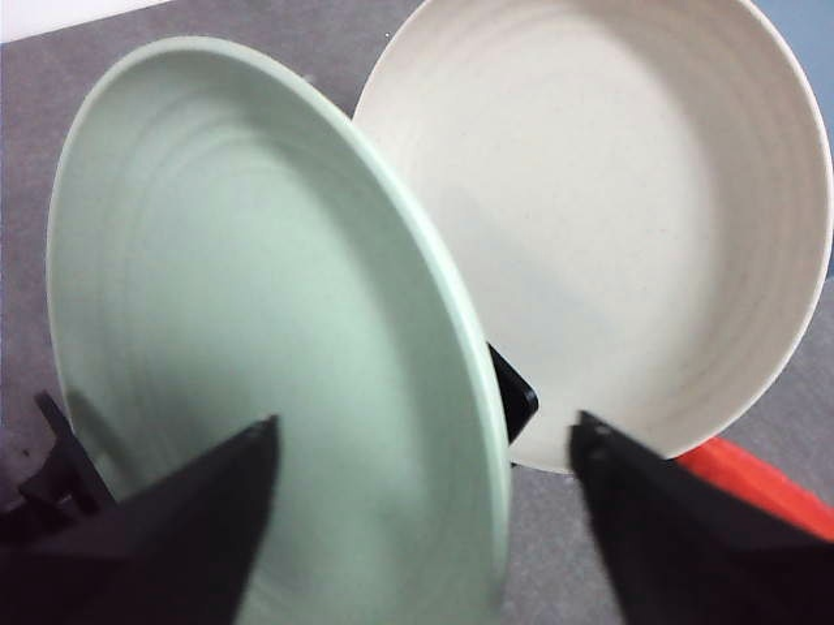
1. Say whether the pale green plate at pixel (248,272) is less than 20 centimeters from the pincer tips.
Yes
